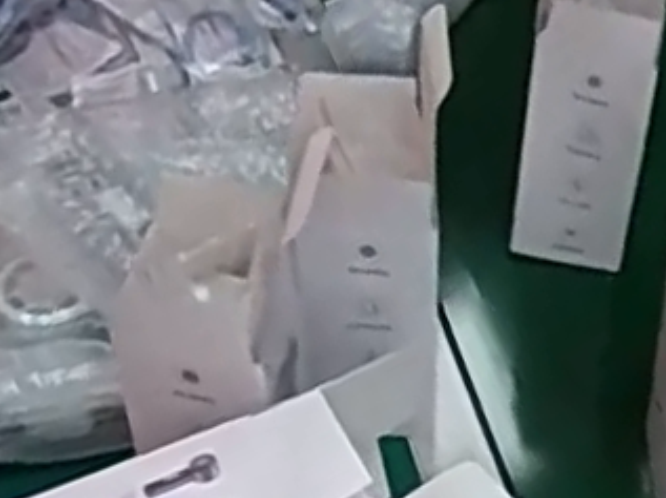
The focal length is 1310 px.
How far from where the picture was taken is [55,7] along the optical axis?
0.998 m

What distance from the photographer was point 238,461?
0.542m

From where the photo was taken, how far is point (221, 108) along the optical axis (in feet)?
2.741

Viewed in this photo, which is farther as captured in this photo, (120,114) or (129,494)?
(120,114)

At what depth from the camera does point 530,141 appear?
0.766 metres

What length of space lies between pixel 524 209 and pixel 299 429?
0.305 meters

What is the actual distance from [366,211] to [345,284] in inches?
1.93

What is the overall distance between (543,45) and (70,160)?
269 millimetres

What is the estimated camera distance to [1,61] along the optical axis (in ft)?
3.229

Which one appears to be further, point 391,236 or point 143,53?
point 143,53

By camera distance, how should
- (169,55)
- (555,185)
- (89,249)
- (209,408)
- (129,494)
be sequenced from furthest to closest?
(169,55) > (555,185) > (89,249) > (209,408) > (129,494)

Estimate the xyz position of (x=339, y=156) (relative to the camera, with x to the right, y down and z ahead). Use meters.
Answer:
(0.003, -0.045, 0.637)

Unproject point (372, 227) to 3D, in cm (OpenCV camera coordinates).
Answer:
(1.9, -1.0, 61.9)

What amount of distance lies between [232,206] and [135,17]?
1.402 feet

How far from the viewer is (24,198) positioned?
2.392 ft

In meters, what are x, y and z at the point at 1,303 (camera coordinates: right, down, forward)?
(-0.180, 0.030, 0.735)

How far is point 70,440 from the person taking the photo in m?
0.708

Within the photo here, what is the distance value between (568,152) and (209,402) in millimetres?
286

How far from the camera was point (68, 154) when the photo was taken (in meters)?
0.745

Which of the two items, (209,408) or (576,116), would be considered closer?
(209,408)

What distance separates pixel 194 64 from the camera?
951 millimetres

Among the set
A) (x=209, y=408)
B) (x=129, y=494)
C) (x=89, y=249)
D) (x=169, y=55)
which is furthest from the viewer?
(x=169, y=55)

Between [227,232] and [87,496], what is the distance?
12.7cm
